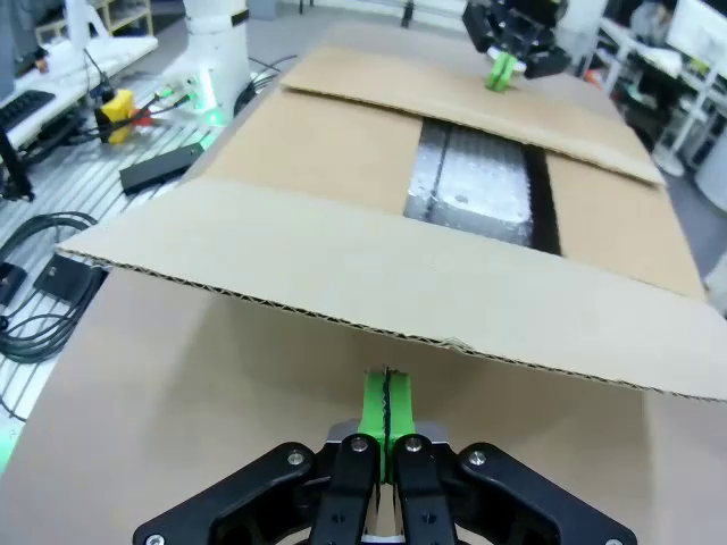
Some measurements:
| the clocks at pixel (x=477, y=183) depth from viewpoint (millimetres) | 298 |
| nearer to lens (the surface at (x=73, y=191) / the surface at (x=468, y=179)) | surface at (x=468, y=179) |
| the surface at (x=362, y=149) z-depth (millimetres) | 266 |
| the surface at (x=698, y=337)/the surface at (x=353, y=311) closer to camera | surface at (x=353, y=311) |
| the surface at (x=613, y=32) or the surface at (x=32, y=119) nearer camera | surface at (x=32, y=119) |
